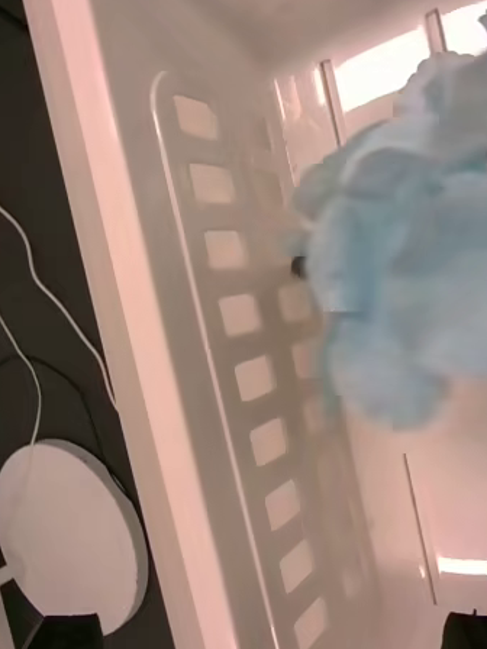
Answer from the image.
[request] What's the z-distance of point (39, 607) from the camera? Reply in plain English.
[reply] Seen from the camera, point (39, 607) lies at a depth of 43.4 cm.
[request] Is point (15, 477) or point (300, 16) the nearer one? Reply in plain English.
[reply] Depth-wise, of point (15, 477) and point (300, 16), the nearer is point (300, 16).
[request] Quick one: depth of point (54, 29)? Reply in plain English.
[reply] Along the camera's viewing axis, point (54, 29) is 19.5 cm out.
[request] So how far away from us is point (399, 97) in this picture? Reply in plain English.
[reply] Point (399, 97) appears at a camera distance of 21.7 cm.
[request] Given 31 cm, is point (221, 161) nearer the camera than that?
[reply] yes
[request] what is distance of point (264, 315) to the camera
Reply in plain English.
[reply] Point (264, 315) sits 23.4 cm from the camera.
